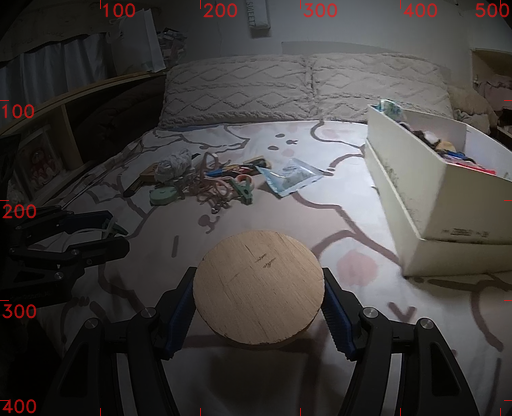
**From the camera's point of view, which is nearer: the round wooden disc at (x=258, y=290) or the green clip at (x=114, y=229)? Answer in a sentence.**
The round wooden disc is the nearer one.

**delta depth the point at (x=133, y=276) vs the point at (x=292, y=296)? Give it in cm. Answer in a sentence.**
It's 10.1 cm farther away.

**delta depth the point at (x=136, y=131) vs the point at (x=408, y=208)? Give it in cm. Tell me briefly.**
Just about 54.8 cm.

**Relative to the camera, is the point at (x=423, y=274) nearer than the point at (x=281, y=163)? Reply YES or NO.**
YES

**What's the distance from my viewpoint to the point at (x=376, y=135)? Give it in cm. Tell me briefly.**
Around 28.8 cm.

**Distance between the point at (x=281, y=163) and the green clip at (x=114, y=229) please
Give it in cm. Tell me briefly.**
Best guess: 30.6 cm.

